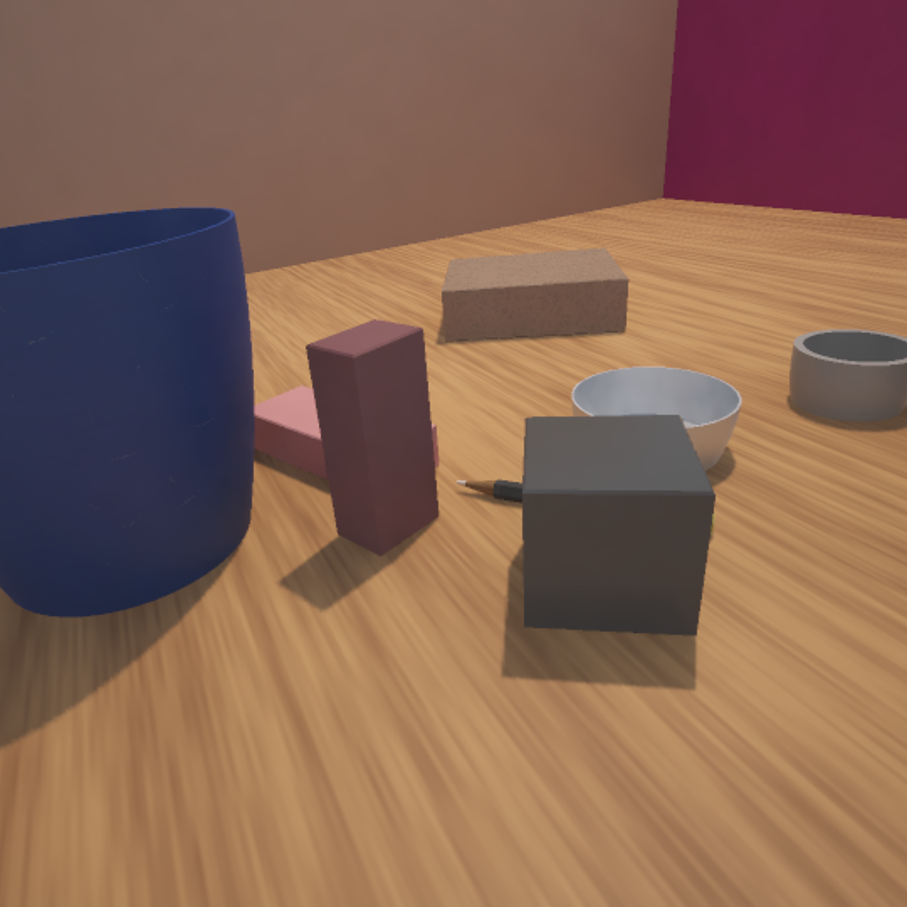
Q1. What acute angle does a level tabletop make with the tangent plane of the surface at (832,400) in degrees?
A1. 82

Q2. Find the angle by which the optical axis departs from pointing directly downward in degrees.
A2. 63

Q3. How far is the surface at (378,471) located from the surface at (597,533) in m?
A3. 0.086

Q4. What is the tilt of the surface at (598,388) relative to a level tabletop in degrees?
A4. 83

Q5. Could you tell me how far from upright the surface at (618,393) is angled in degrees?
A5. 11

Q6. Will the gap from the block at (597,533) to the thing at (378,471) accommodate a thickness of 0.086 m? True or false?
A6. False

